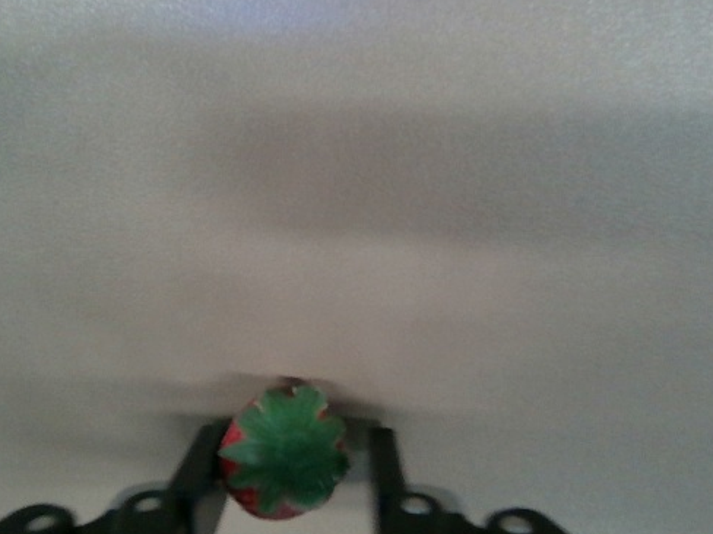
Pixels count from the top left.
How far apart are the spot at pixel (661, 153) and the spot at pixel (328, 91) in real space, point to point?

about 7.7 centimetres

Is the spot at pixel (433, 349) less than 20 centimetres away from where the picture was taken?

yes

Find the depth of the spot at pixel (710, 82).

about 12.5 centimetres

